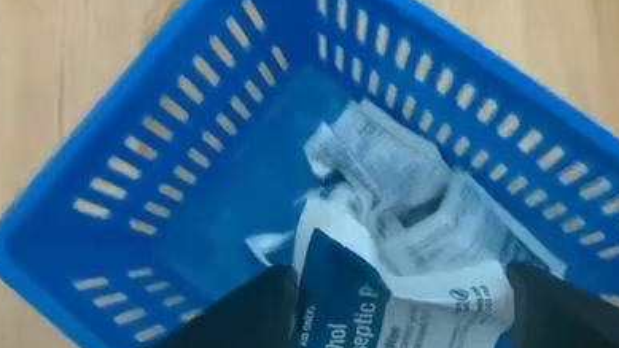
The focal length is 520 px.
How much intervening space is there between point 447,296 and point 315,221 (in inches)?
1.24

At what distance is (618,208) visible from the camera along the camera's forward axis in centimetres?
12.9

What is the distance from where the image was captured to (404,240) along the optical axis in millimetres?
159

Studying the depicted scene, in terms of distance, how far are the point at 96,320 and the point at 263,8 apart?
0.095m

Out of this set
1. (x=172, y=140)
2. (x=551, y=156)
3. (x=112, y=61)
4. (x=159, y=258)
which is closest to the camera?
(x=551, y=156)

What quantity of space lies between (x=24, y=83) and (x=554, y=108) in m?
0.186

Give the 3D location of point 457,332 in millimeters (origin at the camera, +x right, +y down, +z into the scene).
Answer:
(32, 35, 109)

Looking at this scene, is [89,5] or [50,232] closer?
[50,232]

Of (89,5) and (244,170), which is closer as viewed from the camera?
(244,170)

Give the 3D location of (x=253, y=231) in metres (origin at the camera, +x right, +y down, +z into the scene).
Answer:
(-0.018, 0.019, 0.176)

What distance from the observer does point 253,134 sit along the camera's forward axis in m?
0.183

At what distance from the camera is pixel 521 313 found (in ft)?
0.311

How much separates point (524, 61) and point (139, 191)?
0.446ft

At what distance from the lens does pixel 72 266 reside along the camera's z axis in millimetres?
141

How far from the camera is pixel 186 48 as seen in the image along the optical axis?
142mm

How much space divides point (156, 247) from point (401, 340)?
98 mm

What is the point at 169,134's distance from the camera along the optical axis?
15.6 cm

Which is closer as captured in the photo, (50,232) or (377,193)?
(50,232)

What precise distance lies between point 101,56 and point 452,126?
134mm

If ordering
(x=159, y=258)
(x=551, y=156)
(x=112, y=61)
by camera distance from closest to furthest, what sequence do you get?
(x=551, y=156) < (x=159, y=258) < (x=112, y=61)

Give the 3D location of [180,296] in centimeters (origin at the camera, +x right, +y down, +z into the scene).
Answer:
(-4.1, 4.0, 17.0)

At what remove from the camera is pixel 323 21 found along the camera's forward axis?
0.520ft

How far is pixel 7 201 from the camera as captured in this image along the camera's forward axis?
197 millimetres
